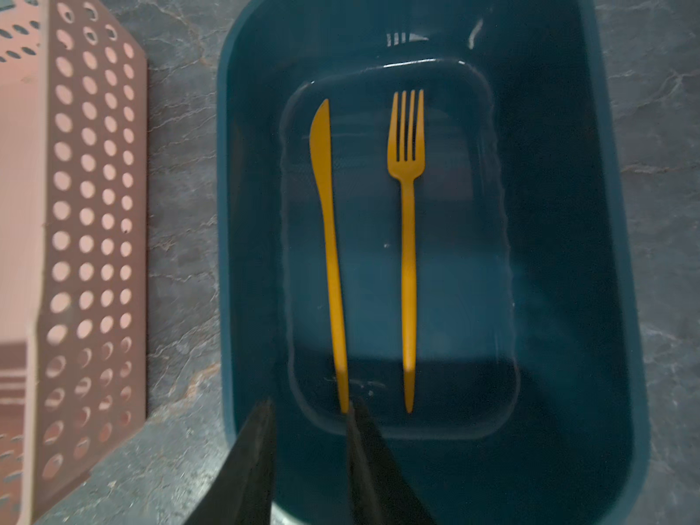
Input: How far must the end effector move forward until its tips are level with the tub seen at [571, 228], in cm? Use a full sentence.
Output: Depth-wise, along the approach, the tub seen at [571, 228] lies in front of the fingers by 5.7 cm.
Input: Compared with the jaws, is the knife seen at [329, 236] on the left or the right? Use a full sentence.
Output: The knife seen at [329, 236] lies to the gripper's right.
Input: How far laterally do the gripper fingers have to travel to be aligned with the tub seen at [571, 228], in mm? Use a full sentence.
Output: The off-center distance of the tub seen at [571, 228] from the gripper centerline is 117 mm right.
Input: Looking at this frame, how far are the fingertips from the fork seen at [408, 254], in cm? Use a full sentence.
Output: The distance from the fingertips to the fork seen at [408, 254] is 11.7 cm.
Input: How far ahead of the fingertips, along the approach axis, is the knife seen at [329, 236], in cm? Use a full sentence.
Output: The remaining forward travel before the fingers are even with the knife seen at [329, 236] is 11.2 cm.
